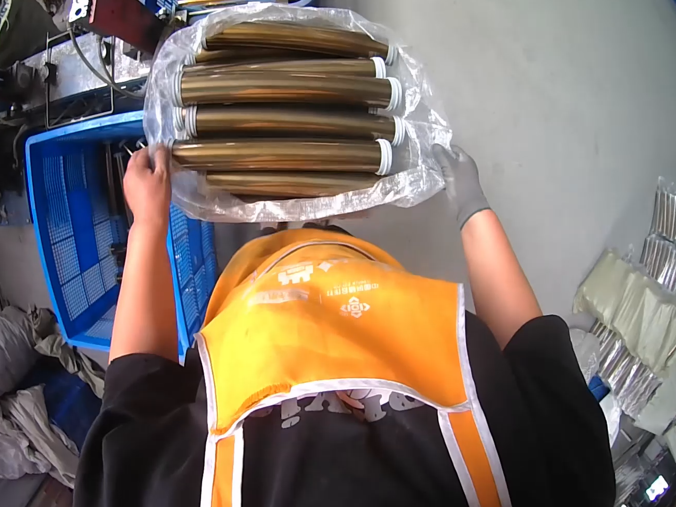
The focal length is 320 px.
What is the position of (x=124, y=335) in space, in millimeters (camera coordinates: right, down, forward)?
(-261, 110, 323)

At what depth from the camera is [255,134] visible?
1.639 feet

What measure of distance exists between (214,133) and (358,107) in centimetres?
25.8

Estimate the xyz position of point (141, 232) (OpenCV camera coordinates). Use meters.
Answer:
(-0.264, -0.026, 0.370)

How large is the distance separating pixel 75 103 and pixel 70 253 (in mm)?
600

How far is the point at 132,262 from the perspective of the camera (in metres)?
0.361

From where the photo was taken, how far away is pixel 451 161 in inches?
18.46

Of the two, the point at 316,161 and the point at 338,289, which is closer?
the point at 338,289

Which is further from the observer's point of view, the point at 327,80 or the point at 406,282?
the point at 327,80

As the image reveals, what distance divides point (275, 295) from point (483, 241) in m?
0.305

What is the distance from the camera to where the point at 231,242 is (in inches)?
51.33

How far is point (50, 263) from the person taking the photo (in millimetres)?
784

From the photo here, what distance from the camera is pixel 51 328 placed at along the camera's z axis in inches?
55.22

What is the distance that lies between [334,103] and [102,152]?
3.875ft

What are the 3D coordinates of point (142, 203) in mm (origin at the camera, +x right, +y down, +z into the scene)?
(-267, -67, 372)

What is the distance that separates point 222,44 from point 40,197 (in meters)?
0.869

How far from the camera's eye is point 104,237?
1160mm

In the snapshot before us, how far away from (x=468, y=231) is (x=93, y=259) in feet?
4.658

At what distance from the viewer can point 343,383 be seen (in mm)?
172

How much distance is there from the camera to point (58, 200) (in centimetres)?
82.8
